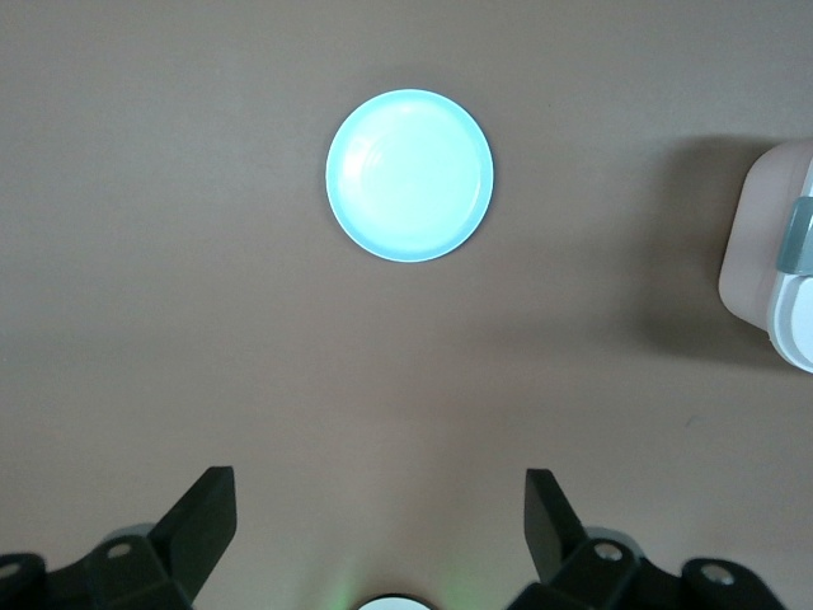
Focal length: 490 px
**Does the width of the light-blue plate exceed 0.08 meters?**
yes

